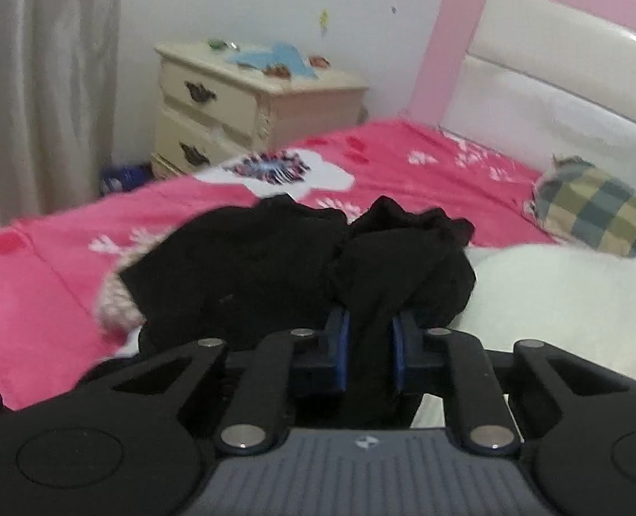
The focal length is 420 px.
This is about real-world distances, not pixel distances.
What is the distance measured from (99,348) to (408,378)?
324 millimetres

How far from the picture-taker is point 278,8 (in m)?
1.303

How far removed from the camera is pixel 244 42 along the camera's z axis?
1.348 meters

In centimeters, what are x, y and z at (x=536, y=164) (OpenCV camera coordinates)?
(49.8, -20.8, 86.3)

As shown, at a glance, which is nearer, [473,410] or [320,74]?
[473,410]

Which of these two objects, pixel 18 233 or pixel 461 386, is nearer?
pixel 461 386

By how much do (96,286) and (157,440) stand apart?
0.387 m

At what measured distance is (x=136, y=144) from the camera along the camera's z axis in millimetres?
1384

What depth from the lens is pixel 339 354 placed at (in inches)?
3.78

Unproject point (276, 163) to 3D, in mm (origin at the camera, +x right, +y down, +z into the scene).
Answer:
(-68, -152, 677)

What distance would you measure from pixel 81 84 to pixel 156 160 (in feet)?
1.255

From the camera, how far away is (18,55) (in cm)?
85.4

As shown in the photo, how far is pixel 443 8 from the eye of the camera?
3.057 feet

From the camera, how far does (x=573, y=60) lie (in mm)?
751

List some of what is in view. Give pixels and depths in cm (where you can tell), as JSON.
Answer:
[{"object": "grey curtain", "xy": [9, 34]}, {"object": "pink headboard", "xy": [587, 51], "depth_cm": 72.5}, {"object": "cream fleece", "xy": [615, 317], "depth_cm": 20.7}]

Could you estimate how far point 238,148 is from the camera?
3.492ft

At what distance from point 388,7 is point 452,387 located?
4.148 feet

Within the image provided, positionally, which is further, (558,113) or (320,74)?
(320,74)
